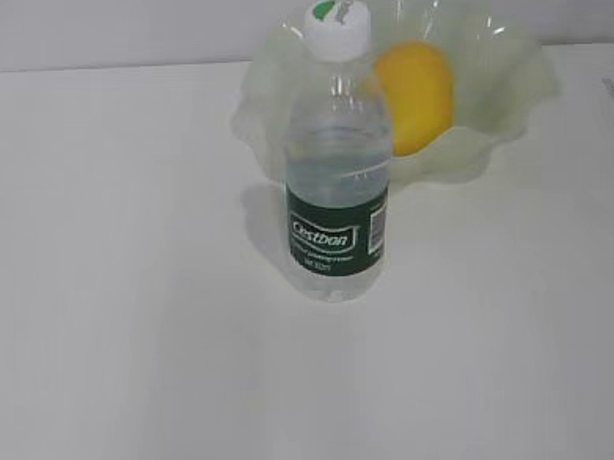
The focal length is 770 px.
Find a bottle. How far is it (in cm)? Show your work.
Location: (339, 142)
Edge pixels: (286, 150), (391, 150)
Size in the image = 391 - 286 = 105 px
Real size: about 5.6 cm
Depth = focal length * real size / size in the image = 770 * 5.6 / 105 = 41.1 cm
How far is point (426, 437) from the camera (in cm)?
40.8
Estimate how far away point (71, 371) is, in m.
0.449
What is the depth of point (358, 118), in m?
0.394
